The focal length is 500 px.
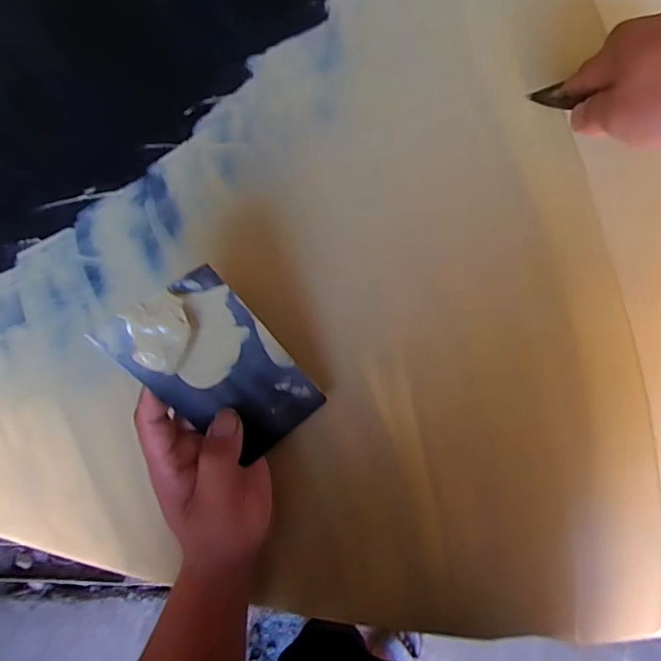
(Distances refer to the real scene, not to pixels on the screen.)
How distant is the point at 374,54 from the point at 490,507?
0.347m

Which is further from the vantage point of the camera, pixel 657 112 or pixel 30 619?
pixel 30 619

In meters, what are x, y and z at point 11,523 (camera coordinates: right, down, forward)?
(-0.260, 0.157, 0.403)

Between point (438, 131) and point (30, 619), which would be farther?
point (30, 619)

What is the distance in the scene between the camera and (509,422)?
14.07 inches

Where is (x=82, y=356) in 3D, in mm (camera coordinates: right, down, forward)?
(-184, 19, 368)

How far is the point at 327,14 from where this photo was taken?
14.93 inches

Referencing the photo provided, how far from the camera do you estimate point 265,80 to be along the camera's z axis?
37.1 cm

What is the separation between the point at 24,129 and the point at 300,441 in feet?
1.175

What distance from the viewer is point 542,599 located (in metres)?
0.375

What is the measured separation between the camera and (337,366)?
1.157 ft

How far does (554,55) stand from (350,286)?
0.748 feet

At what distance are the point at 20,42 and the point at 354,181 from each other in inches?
13.63

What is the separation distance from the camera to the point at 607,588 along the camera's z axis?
1.222 feet

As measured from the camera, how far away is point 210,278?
282 millimetres

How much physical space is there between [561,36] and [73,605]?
1.467m

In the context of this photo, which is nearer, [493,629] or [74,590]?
[493,629]

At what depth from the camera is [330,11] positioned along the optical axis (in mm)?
379

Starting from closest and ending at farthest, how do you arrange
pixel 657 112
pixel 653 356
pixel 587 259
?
pixel 657 112, pixel 587 259, pixel 653 356

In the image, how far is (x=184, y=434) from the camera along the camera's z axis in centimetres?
31.3

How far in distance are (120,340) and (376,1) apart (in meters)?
0.312

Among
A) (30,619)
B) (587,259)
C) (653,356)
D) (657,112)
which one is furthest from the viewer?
(30,619)

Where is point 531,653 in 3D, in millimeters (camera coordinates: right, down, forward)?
(487, 782, 1202)
